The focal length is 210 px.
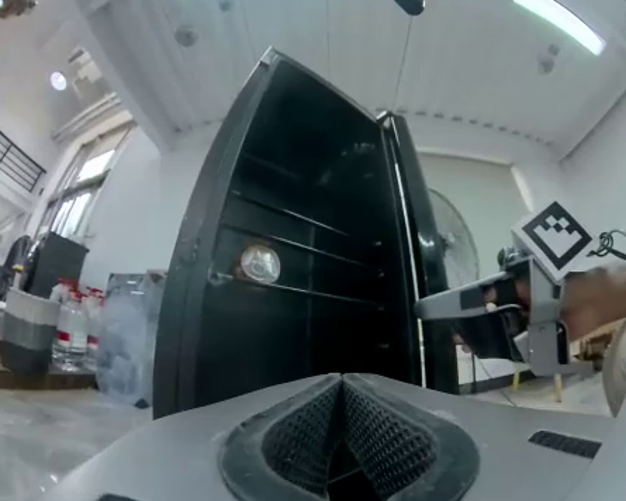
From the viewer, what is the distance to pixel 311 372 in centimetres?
49.2

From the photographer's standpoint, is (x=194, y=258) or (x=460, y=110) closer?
(x=194, y=258)

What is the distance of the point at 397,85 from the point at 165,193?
281.3cm

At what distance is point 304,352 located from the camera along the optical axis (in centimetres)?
50.6

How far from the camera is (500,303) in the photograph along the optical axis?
164 millimetres

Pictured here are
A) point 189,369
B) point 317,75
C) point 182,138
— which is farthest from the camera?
point 182,138

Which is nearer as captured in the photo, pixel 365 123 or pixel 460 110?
pixel 365 123

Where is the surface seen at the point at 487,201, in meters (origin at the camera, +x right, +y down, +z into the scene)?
(2.004, -0.609, 1.991)

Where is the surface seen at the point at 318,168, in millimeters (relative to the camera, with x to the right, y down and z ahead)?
(15, -257, 645)

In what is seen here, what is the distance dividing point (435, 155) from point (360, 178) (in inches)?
94.48

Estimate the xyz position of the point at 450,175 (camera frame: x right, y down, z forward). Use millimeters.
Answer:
(1600, -923, 2155)

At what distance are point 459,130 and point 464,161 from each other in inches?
15.56

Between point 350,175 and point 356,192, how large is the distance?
64 millimetres

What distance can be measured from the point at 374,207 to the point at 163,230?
2260mm

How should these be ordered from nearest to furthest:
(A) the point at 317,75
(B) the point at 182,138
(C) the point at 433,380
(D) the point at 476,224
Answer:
(C) the point at 433,380 → (A) the point at 317,75 → (D) the point at 476,224 → (B) the point at 182,138

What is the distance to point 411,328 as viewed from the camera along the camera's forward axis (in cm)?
32.6

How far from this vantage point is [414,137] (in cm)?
215.8

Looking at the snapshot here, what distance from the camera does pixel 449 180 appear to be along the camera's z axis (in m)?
2.129

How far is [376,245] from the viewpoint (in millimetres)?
439

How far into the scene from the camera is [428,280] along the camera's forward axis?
331mm

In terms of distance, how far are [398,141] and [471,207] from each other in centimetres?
216.5

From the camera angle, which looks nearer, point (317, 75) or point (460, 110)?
point (317, 75)

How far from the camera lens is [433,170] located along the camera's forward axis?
2.193m
